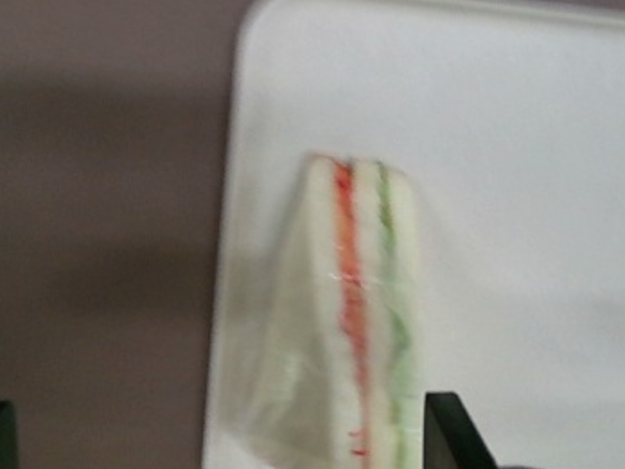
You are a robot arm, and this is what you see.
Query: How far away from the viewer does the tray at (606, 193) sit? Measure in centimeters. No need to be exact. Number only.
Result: 34
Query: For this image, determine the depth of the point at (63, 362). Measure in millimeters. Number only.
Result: 349
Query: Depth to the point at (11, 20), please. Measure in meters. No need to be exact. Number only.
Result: 0.31
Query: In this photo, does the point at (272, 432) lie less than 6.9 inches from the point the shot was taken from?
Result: No
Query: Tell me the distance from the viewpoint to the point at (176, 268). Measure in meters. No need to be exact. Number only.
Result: 0.34
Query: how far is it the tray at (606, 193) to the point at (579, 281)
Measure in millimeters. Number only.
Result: 46
